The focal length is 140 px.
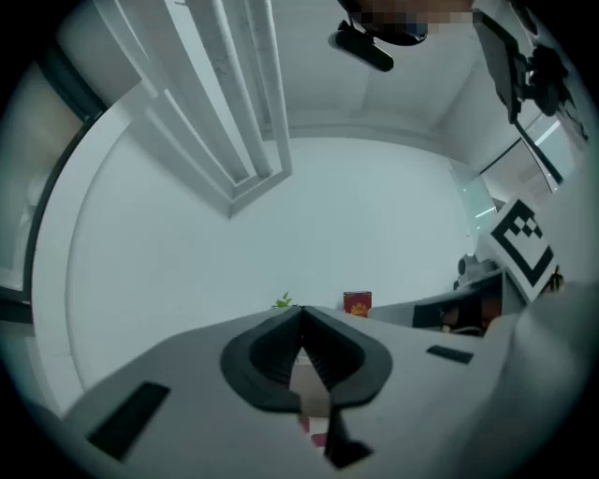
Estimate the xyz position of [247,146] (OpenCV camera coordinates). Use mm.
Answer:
(-405, -693, 917)

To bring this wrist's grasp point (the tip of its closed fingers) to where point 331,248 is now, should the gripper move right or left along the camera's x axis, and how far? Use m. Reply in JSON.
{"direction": "right", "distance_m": 0.215}

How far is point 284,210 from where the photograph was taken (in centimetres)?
116.3

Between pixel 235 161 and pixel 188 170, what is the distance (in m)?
0.480

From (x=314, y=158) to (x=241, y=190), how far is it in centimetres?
83.1

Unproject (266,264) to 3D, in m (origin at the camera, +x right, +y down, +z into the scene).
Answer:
(-0.255, 0.192, 1.000)

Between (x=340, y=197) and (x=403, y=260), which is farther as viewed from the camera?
(x=340, y=197)

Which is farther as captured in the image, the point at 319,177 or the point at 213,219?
the point at 319,177

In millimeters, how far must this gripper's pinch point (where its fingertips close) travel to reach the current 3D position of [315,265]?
883

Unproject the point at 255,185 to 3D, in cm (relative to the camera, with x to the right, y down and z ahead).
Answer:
(-44.0, -51.1, 129.0)

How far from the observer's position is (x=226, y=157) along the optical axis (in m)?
1.036

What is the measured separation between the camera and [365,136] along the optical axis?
5.731ft

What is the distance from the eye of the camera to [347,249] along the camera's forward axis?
3.294ft

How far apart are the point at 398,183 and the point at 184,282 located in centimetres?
191.7

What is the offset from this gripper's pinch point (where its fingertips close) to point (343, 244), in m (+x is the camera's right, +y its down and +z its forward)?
(0.308, -0.004, 0.909)

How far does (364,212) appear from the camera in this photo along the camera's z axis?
1.108 m

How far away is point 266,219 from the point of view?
1.140 m

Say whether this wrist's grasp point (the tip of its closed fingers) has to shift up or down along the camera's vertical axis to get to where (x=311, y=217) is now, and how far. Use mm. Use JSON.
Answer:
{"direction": "up", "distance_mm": 219}

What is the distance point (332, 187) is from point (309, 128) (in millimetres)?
1338

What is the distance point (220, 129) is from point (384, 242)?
1505 mm

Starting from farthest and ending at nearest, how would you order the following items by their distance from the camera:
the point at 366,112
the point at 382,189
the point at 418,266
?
the point at 366,112 > the point at 382,189 > the point at 418,266

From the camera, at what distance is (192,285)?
27.78 inches

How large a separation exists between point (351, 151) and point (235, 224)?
1.473 metres

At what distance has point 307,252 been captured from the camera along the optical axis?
3.336 feet

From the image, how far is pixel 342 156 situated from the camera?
1.390 m

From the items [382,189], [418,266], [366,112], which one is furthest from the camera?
[366,112]

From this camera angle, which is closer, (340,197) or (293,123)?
(340,197)
